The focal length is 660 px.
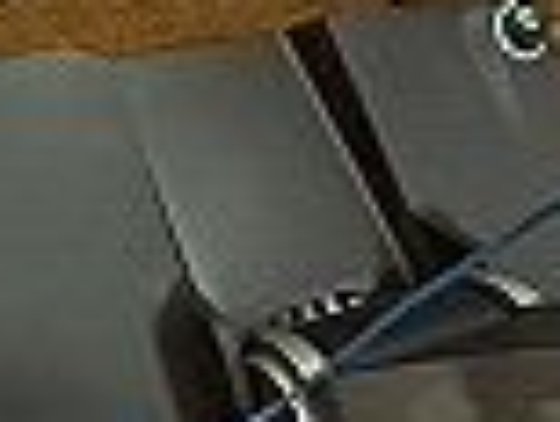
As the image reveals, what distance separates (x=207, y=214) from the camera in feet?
1.607

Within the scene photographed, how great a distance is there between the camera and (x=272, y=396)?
1.198ft

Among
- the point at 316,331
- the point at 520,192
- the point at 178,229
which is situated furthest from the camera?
the point at 520,192

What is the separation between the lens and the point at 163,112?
1.674 feet

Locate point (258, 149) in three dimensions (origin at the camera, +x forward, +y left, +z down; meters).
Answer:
(0.529, 0.019, -0.048)

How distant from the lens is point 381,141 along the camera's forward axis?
1.829 feet

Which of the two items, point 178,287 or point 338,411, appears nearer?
point 338,411

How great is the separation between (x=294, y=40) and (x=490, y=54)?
174 mm

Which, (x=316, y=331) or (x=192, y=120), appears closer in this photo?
(x=316, y=331)

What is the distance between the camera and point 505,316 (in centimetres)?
39.1

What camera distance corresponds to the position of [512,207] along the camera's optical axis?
595 millimetres

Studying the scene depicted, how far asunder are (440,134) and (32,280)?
1.159ft

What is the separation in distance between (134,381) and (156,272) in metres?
0.074

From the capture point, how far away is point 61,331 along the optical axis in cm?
39.5

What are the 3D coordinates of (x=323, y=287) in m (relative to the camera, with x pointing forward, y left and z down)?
(0.506, -0.030, 0.058)

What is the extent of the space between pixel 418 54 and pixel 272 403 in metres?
0.356

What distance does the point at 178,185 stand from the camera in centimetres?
49.0

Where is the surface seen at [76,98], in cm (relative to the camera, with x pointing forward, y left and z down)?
(45.4, 14.4, -8.1)

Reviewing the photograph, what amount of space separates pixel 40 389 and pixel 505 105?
18.07 inches

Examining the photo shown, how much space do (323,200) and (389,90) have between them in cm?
11.2

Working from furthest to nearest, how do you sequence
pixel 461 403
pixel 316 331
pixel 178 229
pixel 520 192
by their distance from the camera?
pixel 520 192 > pixel 178 229 > pixel 316 331 > pixel 461 403

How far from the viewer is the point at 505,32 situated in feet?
2.087

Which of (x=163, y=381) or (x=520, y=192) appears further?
(x=520, y=192)
